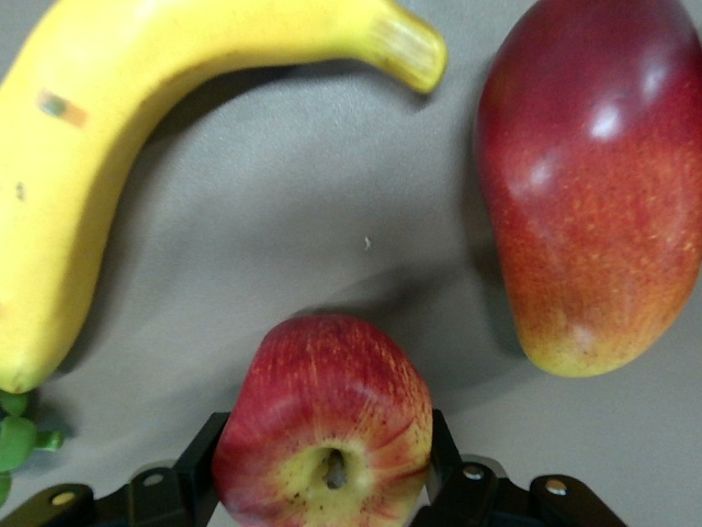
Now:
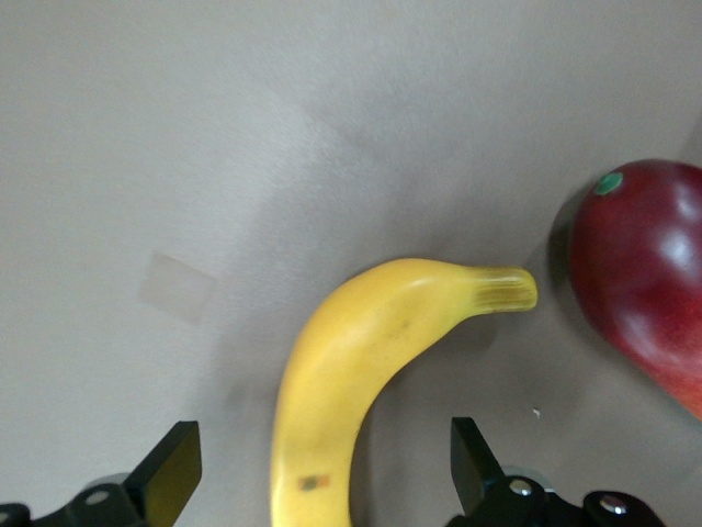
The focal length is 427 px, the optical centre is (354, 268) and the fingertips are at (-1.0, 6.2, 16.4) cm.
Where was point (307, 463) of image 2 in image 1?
[64, 78]
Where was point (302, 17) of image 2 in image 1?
out of view
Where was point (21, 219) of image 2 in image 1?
out of view
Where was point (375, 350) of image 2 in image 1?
out of view
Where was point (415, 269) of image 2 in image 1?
out of view
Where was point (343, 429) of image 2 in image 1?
[134, 65]
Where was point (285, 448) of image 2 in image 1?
[42, 39]
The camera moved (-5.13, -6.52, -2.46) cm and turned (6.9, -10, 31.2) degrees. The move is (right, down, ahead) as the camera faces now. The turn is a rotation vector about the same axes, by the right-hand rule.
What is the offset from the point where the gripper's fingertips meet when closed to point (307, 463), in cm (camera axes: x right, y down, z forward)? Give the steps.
In image 1: (64, 78)
Lens distortion: small
Without the rotation = (64, 78) rotated by (-6.9, 10, -31.2) degrees = (130, 285)
Shift in y = 285 - 463 = -178 px
Pixels from centre = 285 - 268 = 17 px
Depth = (focal length * move down - pixels from centre * move ahead) / shift = (427 * (-6.52) - 17 * (-2.46)) / (-178) = (-2784.04 - (-41.82)) / (-178) = -2742.22 / (-178) = 15.4 cm
Right of the camera = (x - centre x) * depth / focal length = (307 - 354) * 15.4 / 427 = -1.7 cm
Down from the camera = (y - centre y) * depth / focal length = (463 - 268) * 15.4 / 427 = 7.0 cm
From the fingertips = (right, down, depth) - fingertips = (-1.7, 7.0, 15.4) - (-1.0, 6.2, 16.4) = (-0.7, 0.8, -1.0) cm
Is that point where the fingertips would close? yes
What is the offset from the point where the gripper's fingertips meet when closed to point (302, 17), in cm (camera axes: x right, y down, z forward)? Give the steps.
In image 1: out of view, so can't triangulate
Estimated depth ≈ 16.8 cm
Right of the camera = (x - centre x) * depth / focal length = (302 - 354) * 16.8 / 427 = -2.0 cm
Down from the camera = (y - centre y) * depth / focal length = (17 - 268) * 16.8 / 427 = -9.9 cm
From the fingertips = (right, down, depth) - fingertips = (-2.0, -9.9, 16.8) - (-1.0, 6.2, 16.4) = (-1.0, -16.1, 0.4) cm
Is that point where the fingertips would close? no
